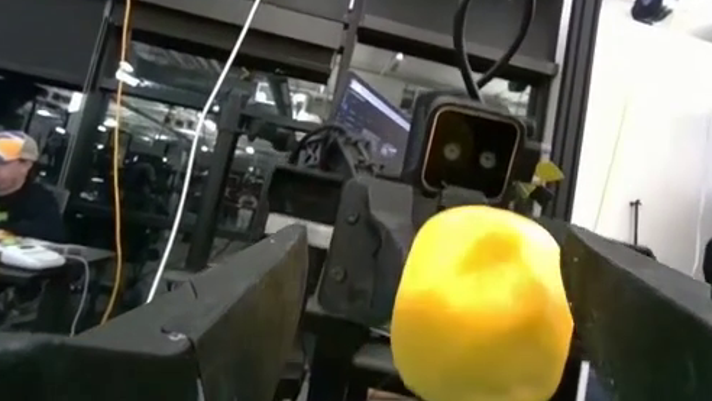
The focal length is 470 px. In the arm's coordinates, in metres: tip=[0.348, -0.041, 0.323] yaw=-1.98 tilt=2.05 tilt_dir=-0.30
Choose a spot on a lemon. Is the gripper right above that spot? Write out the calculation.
Lemon: at (482, 310)
Going straight down, the gripper lands at: (433, 278)
Gap right in the image ≈ 0.011 m
Gap up in the image ≈ -0.004 m
Image right, in the arm's axes = (cos(yaw), sin(yaw)) = (cos(-1.98), sin(-1.98)) = (-0.398, -0.917)
Image up, in the arm's axes = (-sin(yaw), cos(yaw)) = (0.917, -0.398)
Move = gap right × image right + gap up × image up = 0.011 × (-0.398, -0.917) + (-0.004) × (0.917, -0.398) = (-0.008, -0.008) m
New position = tip + move = (0.348, -0.041) + (-0.008, -0.008) = (0.340, -0.049) m
Distance to move = √((-0.008)² + (-0.008)²) = 0.011 m
Lined up (within 0.02 m)? 0.011 < 0.02, so yes
